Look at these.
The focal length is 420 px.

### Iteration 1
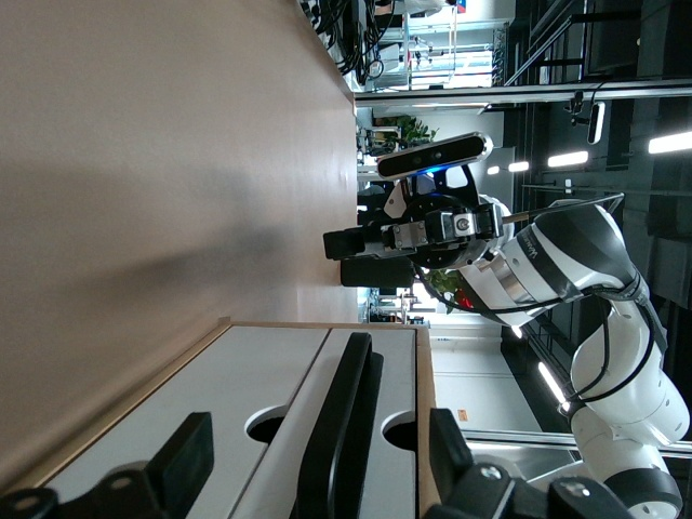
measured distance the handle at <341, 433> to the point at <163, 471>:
9 centimetres
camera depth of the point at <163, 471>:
12 centimetres

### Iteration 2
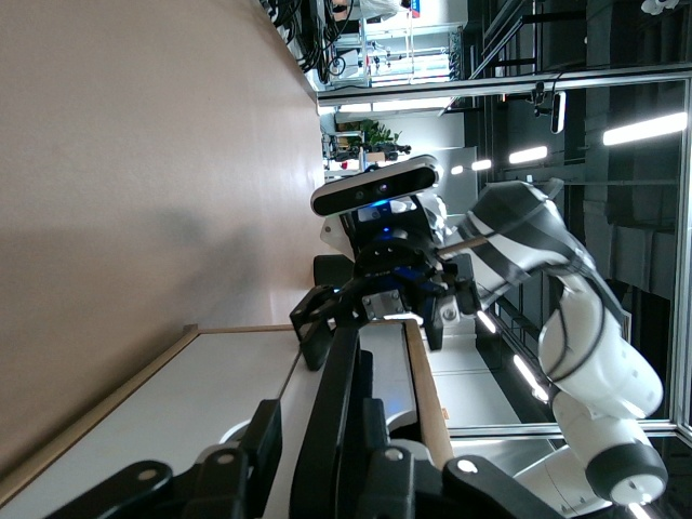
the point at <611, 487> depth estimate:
53 centimetres
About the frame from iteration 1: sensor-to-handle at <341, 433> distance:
19 centimetres
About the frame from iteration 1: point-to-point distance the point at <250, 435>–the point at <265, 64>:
48 centimetres
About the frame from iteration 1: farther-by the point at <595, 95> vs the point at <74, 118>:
100 centimetres
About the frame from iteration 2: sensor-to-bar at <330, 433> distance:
15 centimetres
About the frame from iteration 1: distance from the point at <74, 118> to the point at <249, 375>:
20 centimetres
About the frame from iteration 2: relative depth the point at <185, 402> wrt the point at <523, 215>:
-19 centimetres
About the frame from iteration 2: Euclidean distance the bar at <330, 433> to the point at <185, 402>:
14 centimetres
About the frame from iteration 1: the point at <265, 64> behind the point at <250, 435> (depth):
30 centimetres
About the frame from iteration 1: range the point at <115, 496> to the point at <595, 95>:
150 centimetres
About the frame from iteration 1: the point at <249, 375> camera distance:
32 centimetres
